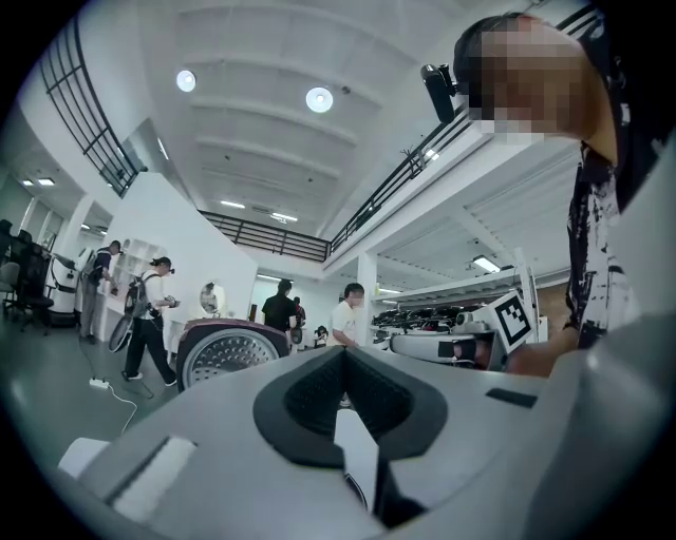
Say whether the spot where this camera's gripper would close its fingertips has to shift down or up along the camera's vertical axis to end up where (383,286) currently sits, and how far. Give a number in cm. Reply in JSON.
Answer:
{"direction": "down", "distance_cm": 60.5}

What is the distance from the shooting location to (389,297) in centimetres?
213.6

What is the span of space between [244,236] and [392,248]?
4195 millimetres

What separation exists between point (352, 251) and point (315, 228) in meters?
5.690

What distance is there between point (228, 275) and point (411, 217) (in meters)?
3.137

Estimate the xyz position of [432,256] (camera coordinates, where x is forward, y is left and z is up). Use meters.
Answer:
(3.164, -2.015, 0.243)

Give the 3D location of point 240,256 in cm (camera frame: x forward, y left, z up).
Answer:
(282.8, 192.5, 22.0)

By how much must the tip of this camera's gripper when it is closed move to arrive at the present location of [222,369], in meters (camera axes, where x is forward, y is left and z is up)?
(0.166, 0.270, -0.176)

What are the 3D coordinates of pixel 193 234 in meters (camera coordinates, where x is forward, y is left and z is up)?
(2.451, 2.829, 0.653)

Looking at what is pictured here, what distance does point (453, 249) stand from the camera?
2.720 m

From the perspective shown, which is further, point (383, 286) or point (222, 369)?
point (383, 286)

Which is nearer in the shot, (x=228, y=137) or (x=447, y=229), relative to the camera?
(x=447, y=229)

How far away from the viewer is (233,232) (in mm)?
4325

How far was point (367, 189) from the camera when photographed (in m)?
5.081

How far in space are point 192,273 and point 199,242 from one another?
24.72 inches

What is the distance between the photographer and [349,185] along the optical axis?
15.664 ft

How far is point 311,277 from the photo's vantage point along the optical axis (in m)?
4.815

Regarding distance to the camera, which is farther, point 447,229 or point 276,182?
point 276,182

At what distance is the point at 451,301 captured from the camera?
6.161 feet

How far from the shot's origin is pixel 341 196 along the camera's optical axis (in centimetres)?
515.8

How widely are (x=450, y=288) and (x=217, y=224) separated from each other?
227.90 inches

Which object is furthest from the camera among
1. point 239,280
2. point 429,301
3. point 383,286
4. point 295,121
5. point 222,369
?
point 383,286

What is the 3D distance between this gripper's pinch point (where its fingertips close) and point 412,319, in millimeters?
1861

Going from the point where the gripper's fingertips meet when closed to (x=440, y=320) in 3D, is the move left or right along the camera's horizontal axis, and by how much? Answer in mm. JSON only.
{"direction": "right", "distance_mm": 967}

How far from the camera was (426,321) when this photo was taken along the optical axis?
1.518m

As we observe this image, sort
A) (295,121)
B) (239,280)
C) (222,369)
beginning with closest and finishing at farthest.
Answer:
(222,369), (239,280), (295,121)

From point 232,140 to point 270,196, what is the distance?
291.0 centimetres
